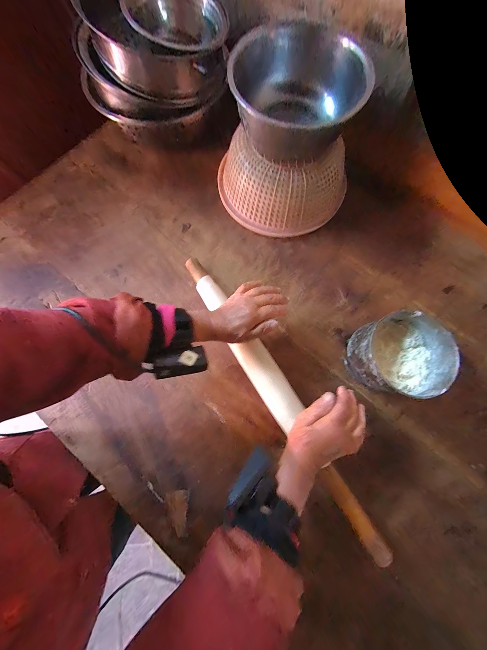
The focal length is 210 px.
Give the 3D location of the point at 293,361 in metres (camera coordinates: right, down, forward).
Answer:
(0.100, 0.073, 0.417)

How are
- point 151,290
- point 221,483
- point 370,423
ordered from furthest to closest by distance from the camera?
1. point 151,290
2. point 370,423
3. point 221,483

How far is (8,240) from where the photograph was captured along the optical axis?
48.2 centimetres

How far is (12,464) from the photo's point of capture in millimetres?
306

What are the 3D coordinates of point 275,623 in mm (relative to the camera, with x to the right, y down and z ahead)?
(28, 260, 182)

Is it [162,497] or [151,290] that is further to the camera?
[151,290]

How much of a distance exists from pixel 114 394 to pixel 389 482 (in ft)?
1.740

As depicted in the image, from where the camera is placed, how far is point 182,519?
13.88 inches

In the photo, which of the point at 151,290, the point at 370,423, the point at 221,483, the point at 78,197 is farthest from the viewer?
the point at 78,197

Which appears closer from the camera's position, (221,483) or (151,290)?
(221,483)

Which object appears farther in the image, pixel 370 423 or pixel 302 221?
pixel 302 221

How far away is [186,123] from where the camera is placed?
17.76 inches

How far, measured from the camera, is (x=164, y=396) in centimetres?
40.0

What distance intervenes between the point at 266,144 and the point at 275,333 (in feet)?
1.124

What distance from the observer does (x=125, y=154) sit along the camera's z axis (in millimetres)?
529

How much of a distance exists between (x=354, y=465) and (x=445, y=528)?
168mm

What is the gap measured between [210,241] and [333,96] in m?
0.339

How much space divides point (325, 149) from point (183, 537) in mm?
726

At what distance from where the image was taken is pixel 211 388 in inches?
15.94

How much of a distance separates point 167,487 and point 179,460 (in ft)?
0.156

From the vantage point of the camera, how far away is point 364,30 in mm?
391

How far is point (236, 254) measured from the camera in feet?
1.536

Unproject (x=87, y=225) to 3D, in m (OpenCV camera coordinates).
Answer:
(-0.364, -0.231, 0.485)
